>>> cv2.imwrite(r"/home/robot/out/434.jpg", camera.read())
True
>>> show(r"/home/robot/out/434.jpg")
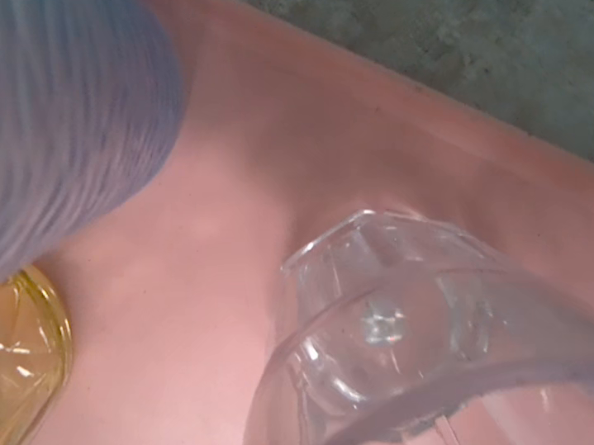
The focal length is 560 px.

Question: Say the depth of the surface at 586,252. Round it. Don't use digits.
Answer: seventeen centimetres

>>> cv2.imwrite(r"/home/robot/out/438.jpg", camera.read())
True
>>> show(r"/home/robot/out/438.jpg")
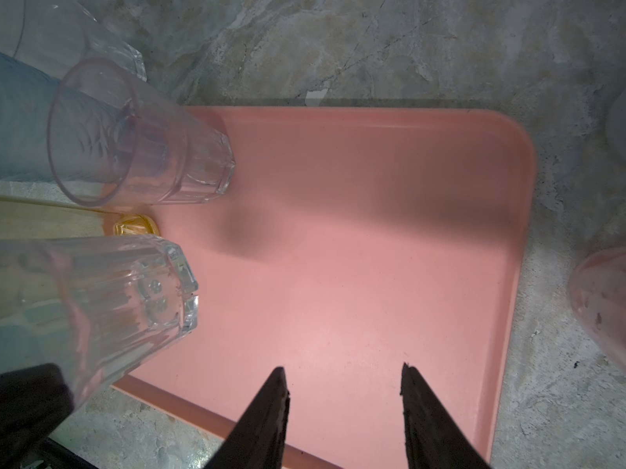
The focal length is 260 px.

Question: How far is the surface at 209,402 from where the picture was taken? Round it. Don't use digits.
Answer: twenty-six centimetres

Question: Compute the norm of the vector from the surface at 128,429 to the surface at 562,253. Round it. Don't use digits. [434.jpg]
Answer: fourteen centimetres

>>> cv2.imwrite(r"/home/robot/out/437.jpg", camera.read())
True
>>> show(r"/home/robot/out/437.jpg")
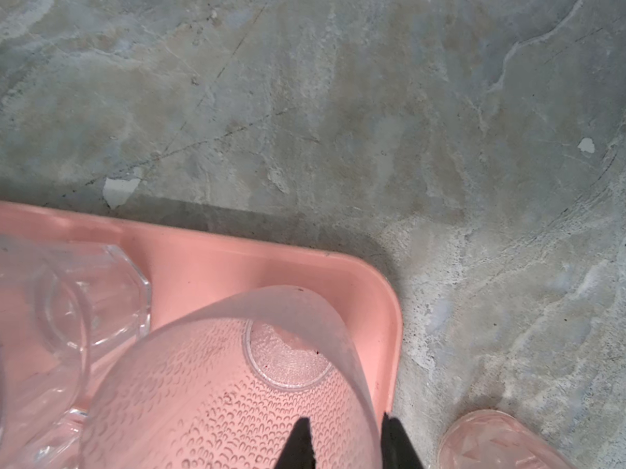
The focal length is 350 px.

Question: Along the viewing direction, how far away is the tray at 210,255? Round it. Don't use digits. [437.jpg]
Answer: nineteen centimetres

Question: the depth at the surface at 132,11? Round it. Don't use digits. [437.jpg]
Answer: nineteen centimetres

